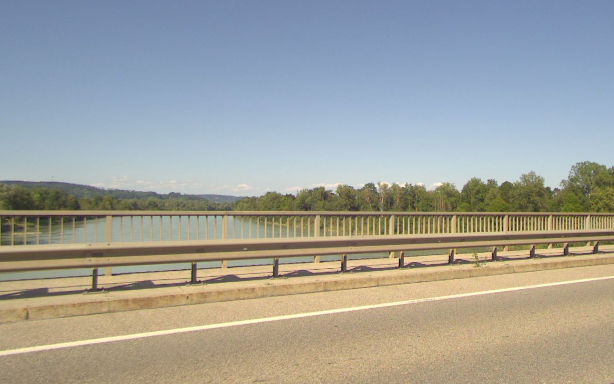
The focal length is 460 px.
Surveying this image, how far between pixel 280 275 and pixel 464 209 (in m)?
5.80

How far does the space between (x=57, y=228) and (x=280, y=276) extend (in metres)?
3.44

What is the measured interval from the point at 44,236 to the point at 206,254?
97.2 inches

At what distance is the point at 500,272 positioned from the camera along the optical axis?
8.91m

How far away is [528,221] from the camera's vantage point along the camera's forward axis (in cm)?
1236

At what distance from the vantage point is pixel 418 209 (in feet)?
34.3

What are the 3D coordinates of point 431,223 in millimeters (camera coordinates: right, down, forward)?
(2966, 707, 10733)

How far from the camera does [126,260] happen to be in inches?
241

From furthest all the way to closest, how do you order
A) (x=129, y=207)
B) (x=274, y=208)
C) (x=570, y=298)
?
(x=274, y=208)
(x=129, y=207)
(x=570, y=298)

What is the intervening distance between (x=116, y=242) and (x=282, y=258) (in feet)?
11.8

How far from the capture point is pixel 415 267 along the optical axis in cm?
842

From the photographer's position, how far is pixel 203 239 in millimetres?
6588

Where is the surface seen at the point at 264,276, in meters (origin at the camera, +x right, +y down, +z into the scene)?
(-0.66, 1.27, 7.20)

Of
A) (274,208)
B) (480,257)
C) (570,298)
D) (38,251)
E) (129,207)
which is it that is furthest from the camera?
(480,257)

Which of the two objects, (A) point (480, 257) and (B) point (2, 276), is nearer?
(B) point (2, 276)

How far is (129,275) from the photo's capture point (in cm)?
720

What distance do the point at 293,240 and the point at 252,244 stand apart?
2.29ft

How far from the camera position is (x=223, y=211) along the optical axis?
825 centimetres

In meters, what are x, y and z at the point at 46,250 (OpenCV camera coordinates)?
(-3.18, 0.69, 5.73)

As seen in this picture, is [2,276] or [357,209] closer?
[2,276]

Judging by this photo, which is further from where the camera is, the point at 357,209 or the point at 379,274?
the point at 357,209

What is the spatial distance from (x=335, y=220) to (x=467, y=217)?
3.90 m

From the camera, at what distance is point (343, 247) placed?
7.70 meters
